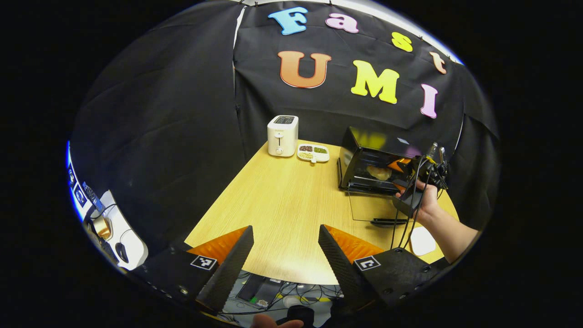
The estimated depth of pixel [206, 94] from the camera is 52.5 cm.
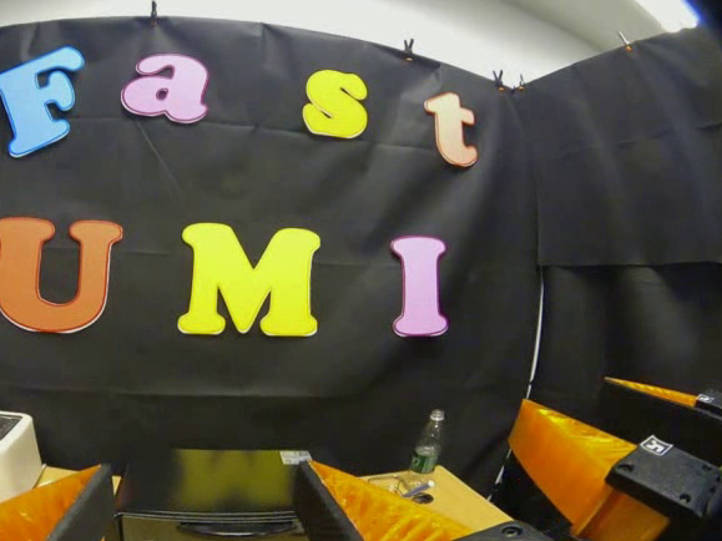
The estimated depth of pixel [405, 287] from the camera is 95.2 cm.
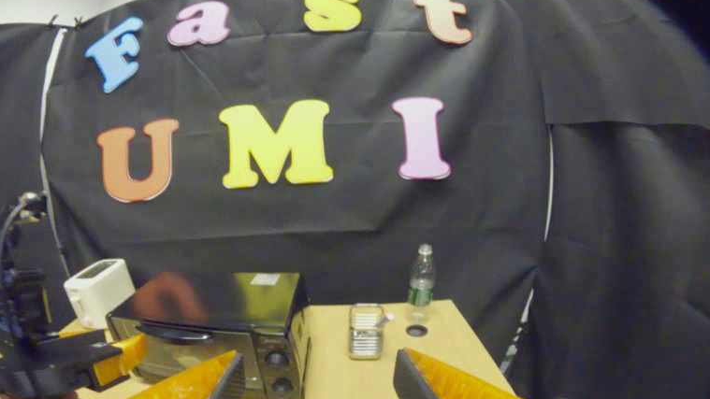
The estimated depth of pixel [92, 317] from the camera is 49.4 cm.
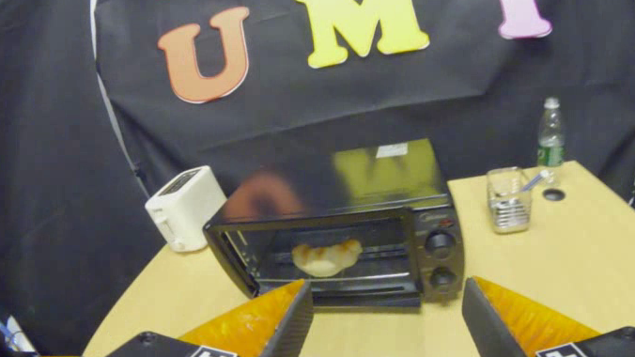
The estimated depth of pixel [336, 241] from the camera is 51.0 cm.
